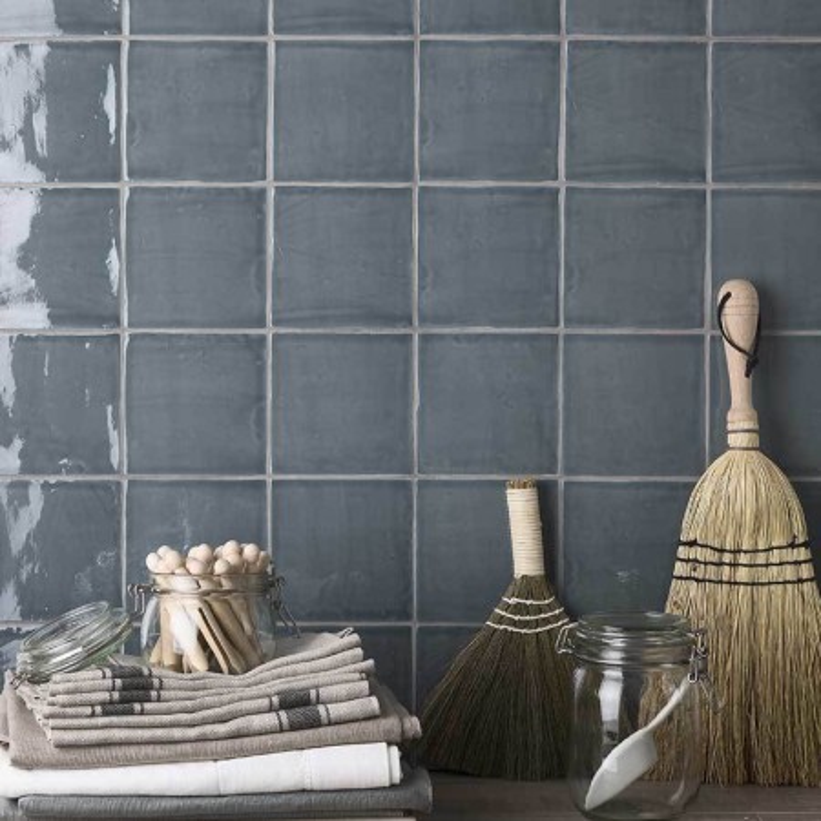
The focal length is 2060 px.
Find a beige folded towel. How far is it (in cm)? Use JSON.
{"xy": [208, 748], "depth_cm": 159.7}
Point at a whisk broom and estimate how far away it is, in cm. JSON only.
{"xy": [508, 674], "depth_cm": 184.6}
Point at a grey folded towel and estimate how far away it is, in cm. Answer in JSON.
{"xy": [203, 710], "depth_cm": 161.8}
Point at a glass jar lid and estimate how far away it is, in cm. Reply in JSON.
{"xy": [630, 639], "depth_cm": 171.0}
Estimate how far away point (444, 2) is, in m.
1.919
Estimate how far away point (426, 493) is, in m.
1.920
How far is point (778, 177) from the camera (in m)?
1.924
